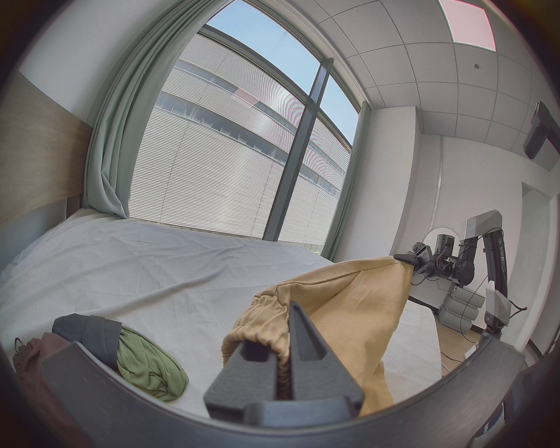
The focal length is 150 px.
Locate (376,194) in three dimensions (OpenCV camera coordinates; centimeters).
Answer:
(135.3, -41.1, 186.7)

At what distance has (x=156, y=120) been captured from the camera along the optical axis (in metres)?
0.693

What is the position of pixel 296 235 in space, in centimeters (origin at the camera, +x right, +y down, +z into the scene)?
(19.5, 12.7, 177.7)

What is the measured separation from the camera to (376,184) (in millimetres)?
1883

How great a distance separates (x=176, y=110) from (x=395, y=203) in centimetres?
248.4

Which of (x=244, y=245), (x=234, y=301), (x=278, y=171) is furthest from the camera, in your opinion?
(x=278, y=171)

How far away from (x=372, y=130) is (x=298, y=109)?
1.420m

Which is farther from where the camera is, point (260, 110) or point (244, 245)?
point (260, 110)

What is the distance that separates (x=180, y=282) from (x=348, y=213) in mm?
2179

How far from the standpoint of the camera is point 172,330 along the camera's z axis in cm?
25.2

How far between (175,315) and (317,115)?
2.172 metres

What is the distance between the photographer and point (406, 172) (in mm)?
1607

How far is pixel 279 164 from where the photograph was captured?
1.495 metres

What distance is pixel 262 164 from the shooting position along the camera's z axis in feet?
4.477

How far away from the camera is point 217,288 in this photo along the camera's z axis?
0.475m

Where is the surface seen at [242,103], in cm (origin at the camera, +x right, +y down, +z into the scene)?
(-31.6, -103.7, 106.0)

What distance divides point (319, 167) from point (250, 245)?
128.6 cm

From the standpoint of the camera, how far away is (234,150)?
3.772 feet

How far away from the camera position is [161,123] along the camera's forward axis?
0.722m

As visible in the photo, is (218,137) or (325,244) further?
(325,244)

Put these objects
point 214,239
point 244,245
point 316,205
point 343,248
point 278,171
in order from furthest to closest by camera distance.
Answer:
point 343,248 > point 316,205 > point 278,171 > point 244,245 > point 214,239

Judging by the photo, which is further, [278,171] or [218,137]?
[278,171]

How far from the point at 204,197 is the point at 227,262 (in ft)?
2.093
